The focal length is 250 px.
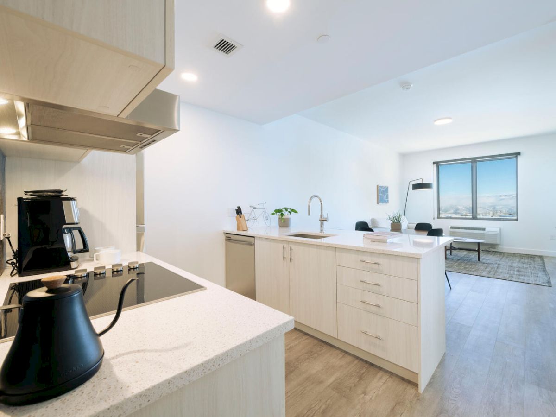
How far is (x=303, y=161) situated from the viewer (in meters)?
4.18

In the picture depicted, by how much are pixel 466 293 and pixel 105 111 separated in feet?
13.9

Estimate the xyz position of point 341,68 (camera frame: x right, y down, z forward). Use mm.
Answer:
(542, -1190, 2102)

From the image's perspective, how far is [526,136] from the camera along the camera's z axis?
568cm

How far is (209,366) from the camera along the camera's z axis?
54cm

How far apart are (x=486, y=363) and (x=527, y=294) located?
215cm

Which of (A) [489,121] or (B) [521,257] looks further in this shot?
(B) [521,257]

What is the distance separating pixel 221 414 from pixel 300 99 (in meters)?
2.71

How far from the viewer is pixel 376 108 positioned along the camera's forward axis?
3799 millimetres

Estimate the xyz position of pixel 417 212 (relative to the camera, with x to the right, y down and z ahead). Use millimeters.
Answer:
(4192, 132, 7406)

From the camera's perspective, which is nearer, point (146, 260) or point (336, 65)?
point (146, 260)

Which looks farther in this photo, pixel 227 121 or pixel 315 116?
pixel 315 116

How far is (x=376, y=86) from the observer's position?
3082 mm

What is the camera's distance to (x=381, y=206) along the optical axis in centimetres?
638

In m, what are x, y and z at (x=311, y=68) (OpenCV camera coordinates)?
(0.28, -1.19, 2.10)

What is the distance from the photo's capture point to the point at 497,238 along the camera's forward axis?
5.92 m

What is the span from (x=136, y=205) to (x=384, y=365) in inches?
85.3

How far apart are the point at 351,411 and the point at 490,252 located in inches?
256

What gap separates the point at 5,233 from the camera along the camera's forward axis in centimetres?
132

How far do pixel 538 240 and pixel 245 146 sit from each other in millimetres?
6928

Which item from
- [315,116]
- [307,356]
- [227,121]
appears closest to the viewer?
[307,356]

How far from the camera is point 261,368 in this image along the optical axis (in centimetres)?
68

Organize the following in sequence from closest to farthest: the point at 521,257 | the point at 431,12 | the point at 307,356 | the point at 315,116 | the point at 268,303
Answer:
the point at 431,12 → the point at 307,356 → the point at 268,303 → the point at 315,116 → the point at 521,257
